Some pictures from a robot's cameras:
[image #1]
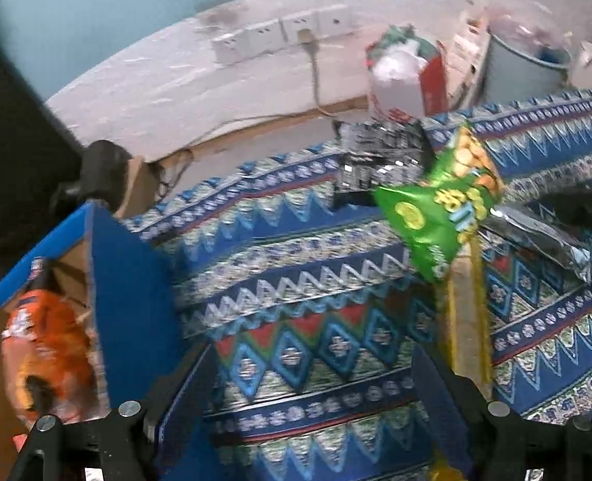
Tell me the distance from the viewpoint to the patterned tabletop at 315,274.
0.258 m
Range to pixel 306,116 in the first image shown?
0.888 m
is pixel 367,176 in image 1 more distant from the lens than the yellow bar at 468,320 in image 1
yes
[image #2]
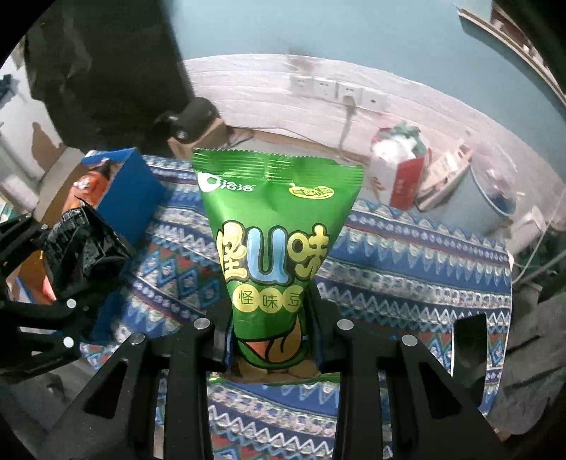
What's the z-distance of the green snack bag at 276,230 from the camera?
0.079 m
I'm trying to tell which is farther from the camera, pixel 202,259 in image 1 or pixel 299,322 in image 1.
pixel 202,259 in image 1
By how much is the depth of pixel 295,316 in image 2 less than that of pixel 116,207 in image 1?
0.675 m
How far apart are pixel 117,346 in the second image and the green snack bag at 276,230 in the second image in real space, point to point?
0.318 m
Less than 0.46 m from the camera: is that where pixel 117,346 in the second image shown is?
yes
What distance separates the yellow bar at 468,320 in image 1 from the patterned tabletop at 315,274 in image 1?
0.126 m
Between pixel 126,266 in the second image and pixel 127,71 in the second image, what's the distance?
0.735 m
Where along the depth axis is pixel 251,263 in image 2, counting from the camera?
0.078 m
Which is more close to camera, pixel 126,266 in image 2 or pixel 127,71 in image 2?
pixel 126,266 in image 2
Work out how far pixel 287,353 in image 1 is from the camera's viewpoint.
0.223 m
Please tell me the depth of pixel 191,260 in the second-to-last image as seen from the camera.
0.300 m
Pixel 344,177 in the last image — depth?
0.089 m
